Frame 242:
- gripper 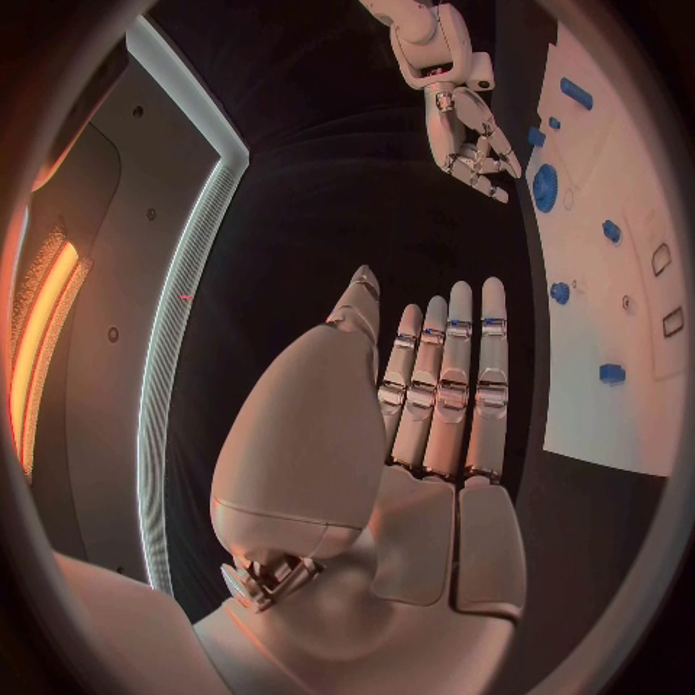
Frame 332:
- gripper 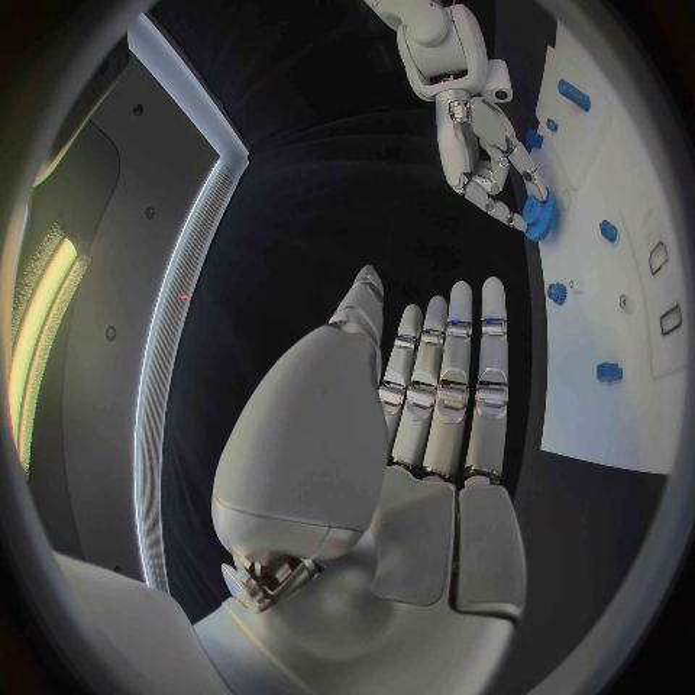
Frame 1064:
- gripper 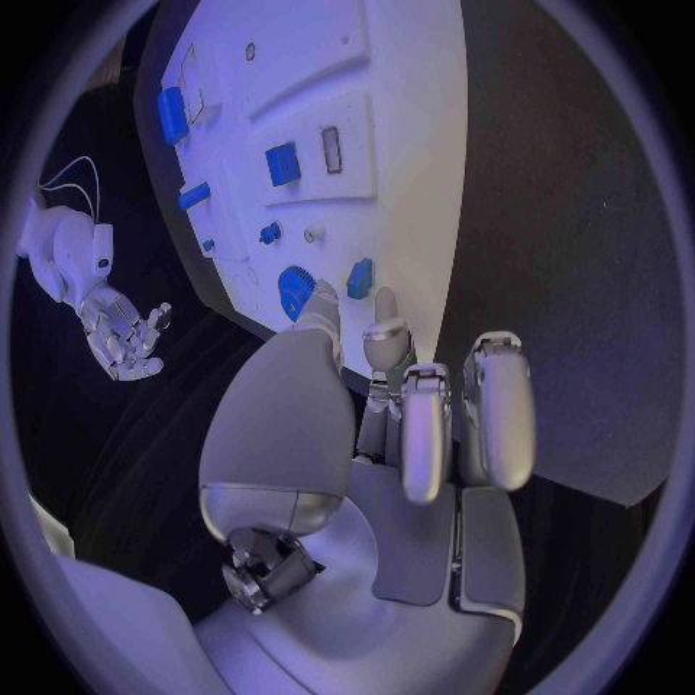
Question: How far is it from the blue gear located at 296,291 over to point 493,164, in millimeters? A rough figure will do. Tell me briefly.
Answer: roughly 186 mm

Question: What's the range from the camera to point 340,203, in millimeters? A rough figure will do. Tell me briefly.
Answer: About 132 mm from the camera.

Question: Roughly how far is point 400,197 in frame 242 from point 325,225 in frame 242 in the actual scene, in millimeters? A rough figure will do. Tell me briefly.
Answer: Approximately 312 mm.

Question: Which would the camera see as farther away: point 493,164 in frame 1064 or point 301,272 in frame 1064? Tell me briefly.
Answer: Farther: point 301,272 in frame 1064

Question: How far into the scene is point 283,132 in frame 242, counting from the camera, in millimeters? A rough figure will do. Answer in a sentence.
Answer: It's 1069 mm away.

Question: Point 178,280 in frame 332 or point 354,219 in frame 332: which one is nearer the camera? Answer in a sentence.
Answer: Point 354,219 in frame 332 is closest.

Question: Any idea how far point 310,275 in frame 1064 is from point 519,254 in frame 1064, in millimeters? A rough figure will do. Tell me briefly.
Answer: Close to 179 mm.

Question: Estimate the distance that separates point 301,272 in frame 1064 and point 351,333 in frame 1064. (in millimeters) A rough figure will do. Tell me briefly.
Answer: Looks like 73 mm.

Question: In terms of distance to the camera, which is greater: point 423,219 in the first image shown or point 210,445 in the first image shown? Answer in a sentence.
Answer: Point 210,445 in the first image shown, it's more distant.

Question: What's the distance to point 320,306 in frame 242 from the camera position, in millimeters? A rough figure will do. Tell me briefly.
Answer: 680 mm from the camera.

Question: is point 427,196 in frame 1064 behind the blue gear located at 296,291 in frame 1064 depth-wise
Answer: No

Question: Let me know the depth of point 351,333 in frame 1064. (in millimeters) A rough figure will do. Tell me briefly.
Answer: Maybe 216 mm.

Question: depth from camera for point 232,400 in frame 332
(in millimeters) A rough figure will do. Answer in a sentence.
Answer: It's 743 mm away.

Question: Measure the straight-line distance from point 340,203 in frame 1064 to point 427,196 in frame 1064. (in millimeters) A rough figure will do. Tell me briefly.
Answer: Roughly 64 mm.

